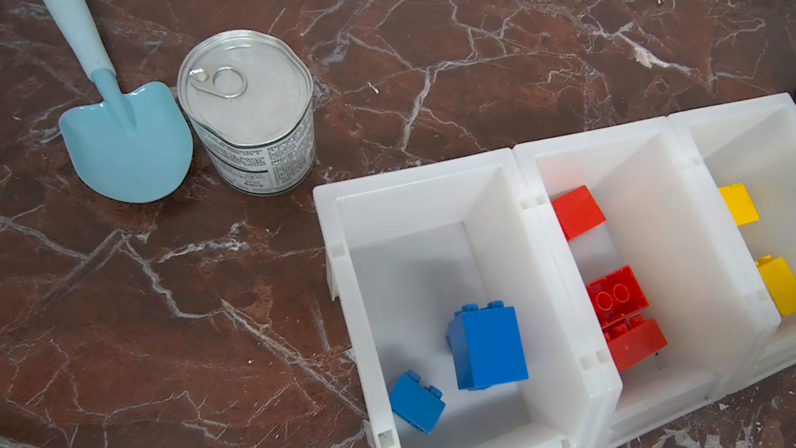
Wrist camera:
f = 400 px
Input: If someone pokes the left side of the yellow lego near (787, 293) from the camera's perspective, does it slide closer or farther with respect to the tin can near (244, 86)?
Output: farther
Input: If you widened the canvas to add room next to the tin can near (244, 86) on the side away from the yellow lego near (787, 293), which edge would you extend, right or left?
Output: left
Input: If detections are sorted by top-left-origin y in ascending order, which comes first, the tin can near (244, 86) or the yellow lego near (787, 293)?
Output: the tin can
